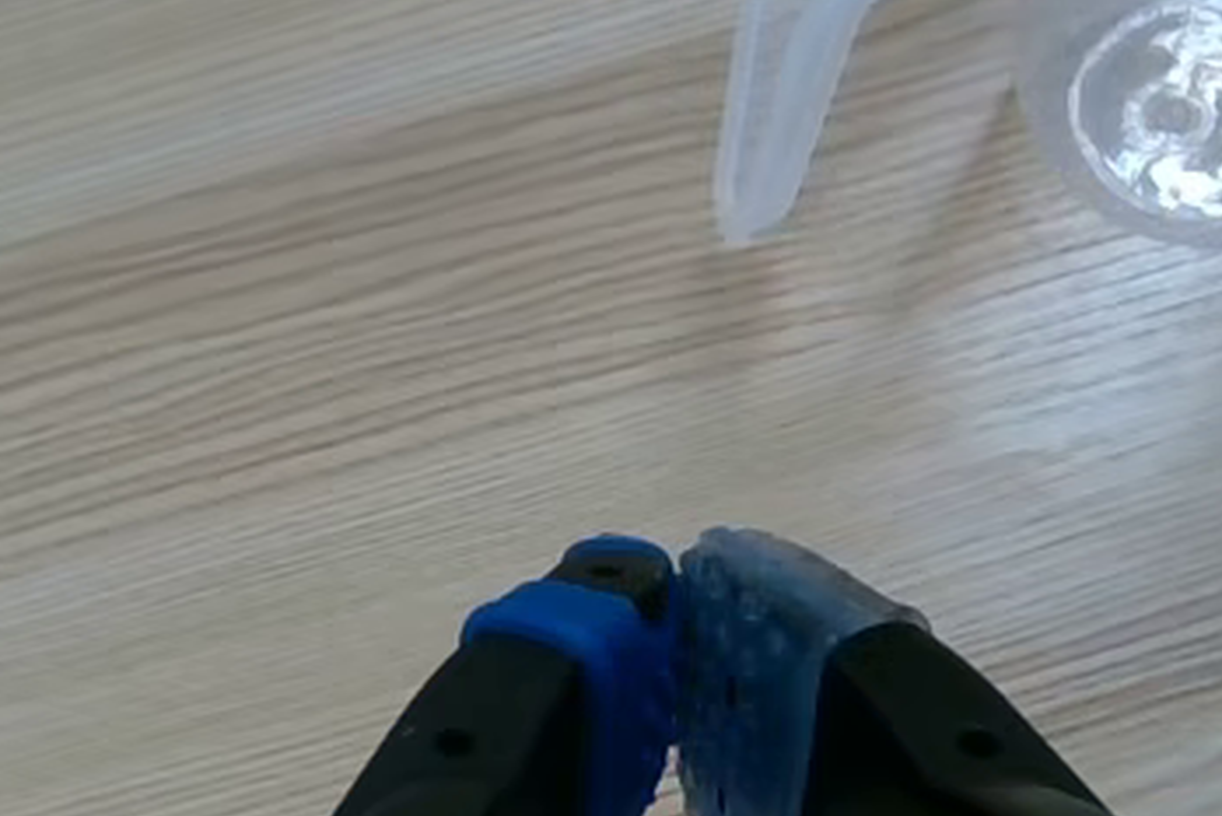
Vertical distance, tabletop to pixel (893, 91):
0 mm
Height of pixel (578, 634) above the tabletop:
138 mm
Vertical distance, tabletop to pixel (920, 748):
146 mm
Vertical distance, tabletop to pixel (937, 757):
146 mm
